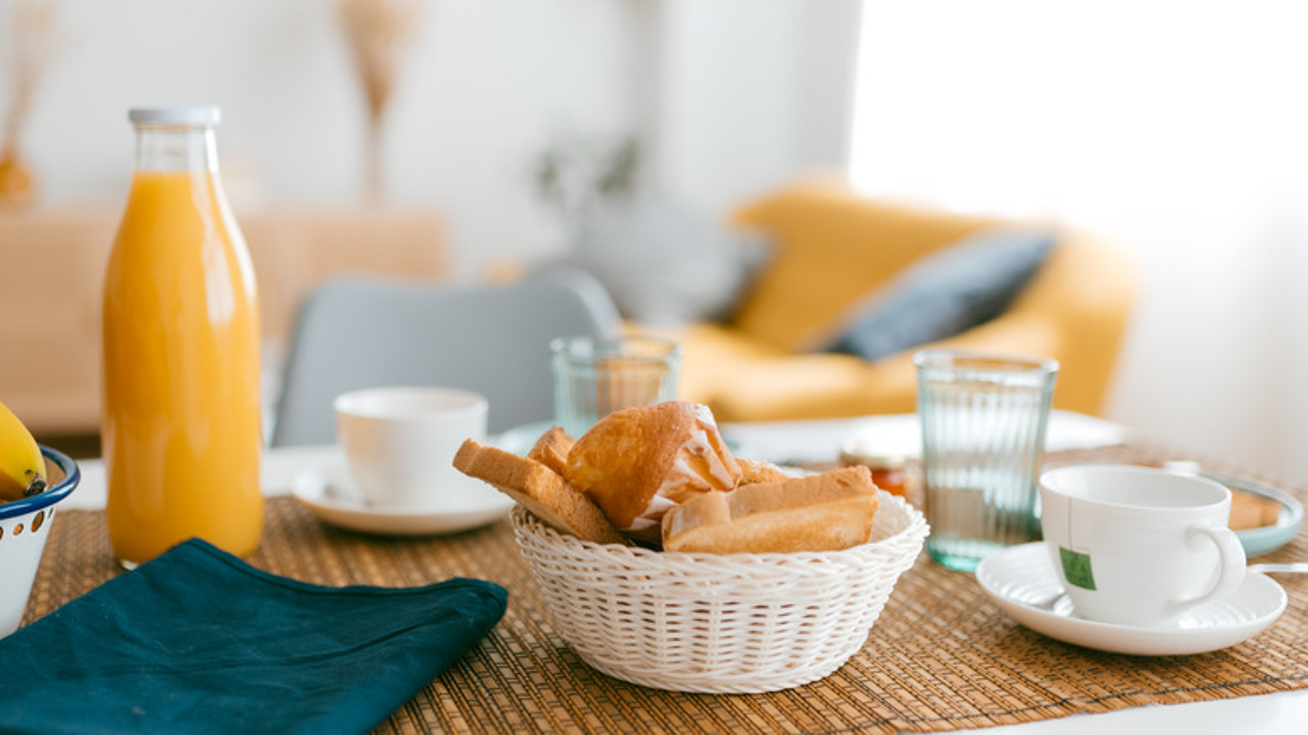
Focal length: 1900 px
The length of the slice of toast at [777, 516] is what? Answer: Roughly 10.5 centimeters
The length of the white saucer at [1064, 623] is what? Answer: Roughly 16.2 centimeters
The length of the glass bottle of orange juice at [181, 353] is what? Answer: Roughly 25.3 centimeters
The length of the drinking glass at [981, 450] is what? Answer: Roughly 13.1 centimeters
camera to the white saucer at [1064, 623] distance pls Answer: Roughly 99.0 centimeters
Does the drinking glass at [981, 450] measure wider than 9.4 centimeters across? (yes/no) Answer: No
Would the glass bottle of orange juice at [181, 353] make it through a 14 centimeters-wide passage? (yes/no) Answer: Yes
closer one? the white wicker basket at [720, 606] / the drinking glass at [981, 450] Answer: The white wicker basket
